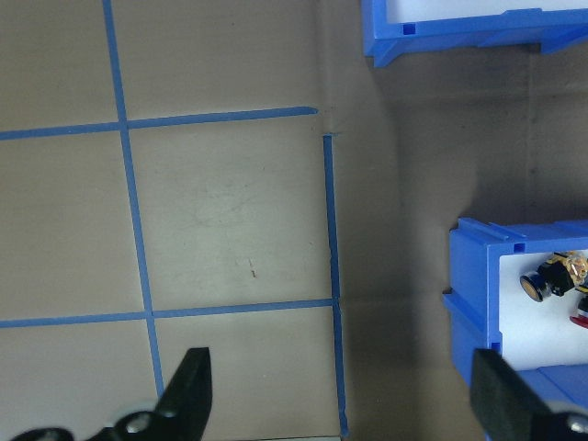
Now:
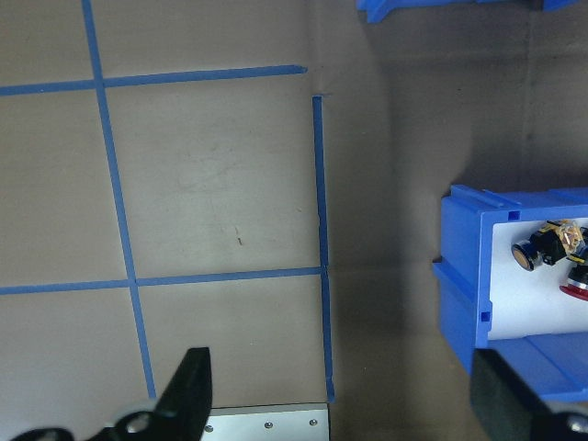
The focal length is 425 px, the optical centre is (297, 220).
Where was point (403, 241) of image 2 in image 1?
[413, 273]
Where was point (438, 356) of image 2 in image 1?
[451, 389]
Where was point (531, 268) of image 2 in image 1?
[540, 299]
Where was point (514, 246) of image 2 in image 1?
[522, 277]
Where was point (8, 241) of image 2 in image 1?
[32, 274]
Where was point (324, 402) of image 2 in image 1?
[338, 436]
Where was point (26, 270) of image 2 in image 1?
[47, 302]
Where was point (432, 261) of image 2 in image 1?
[442, 292]
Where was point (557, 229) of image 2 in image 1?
[564, 260]
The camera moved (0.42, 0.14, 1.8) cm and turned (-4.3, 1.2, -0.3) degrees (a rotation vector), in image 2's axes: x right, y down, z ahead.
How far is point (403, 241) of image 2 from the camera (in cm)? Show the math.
Match in image 1: (413, 273)
Lens distortion: small
With the camera's turn undone = (413, 273) rotated by (4.3, -1.2, 0.3) degrees = (403, 241)
Shift in x = 403 − 403 = 0 px, too small to triangulate
Estimated depth ≈ 52.4 cm
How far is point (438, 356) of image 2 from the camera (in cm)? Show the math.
Match in image 1: (451, 389)
Lens distortion: small
With the camera's turn undone = (451, 389) rotated by (4.3, -1.2, 0.3) degrees = (436, 353)
Shift in y = 353 − 356 = -3 px, too small to triangulate
Estimated depth ≈ 56.3 cm
